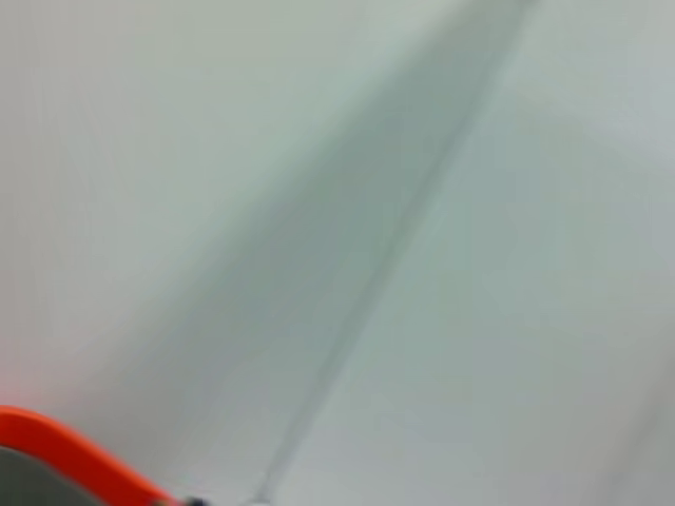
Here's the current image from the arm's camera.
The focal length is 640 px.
Q1. Would you say point (170, 161) or point (239, 232) is farther from the camera? Answer in JSON.
A1. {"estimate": "point (239, 232)"}

Q2. Would you say point (259, 419) or point (153, 471) is farther from the camera? Answer in JSON.
A2. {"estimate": "point (259, 419)"}

Q3. Would you say point (37, 41) or point (135, 394) is farther from the camera? Answer in JSON.
A3. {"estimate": "point (135, 394)"}

Q4. Estimate how far from the lens point (410, 132) is. (Unit: centimetres) Answer in JSON.
A4. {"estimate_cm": 72.3}

Q5. How much is the distance from point (135, 394) to point (37, 41), in centimetres? Answer in JSON.
A5. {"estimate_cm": 29.6}

